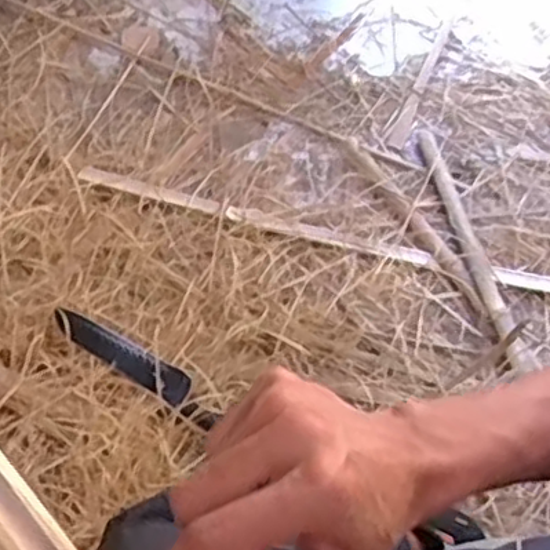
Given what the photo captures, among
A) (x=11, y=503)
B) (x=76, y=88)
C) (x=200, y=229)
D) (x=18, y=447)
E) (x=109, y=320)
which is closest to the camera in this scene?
(x=11, y=503)

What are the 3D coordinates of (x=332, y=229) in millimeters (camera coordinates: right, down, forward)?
(82, -65, 1145)

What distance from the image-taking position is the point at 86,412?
0.919 m

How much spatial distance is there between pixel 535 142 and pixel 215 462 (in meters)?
0.997

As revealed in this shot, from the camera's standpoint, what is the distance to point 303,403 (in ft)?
1.141

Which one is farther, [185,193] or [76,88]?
[76,88]

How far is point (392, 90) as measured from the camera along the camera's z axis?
128.8 cm

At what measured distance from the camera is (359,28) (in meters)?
1.363

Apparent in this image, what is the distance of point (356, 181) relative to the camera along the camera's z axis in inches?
46.69

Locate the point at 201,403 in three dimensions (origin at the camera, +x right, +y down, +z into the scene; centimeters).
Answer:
(-8.5, 14.9, 95.6)

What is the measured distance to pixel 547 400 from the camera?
44.5cm

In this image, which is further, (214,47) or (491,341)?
(214,47)

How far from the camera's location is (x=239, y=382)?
992 mm

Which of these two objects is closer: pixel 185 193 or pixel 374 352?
pixel 374 352

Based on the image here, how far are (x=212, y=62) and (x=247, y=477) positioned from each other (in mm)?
1112

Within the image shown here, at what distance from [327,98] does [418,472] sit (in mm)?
984

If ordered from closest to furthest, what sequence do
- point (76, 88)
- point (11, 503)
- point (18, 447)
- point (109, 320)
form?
point (11, 503), point (18, 447), point (109, 320), point (76, 88)

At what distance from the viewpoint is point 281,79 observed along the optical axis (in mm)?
1318

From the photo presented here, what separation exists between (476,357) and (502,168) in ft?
1.031

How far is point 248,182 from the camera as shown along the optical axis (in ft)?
3.973

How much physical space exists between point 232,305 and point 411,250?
0.256 metres

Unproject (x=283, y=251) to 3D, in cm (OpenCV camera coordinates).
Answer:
(1.2, -3.3, 113.5)

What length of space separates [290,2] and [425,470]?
1.187 meters
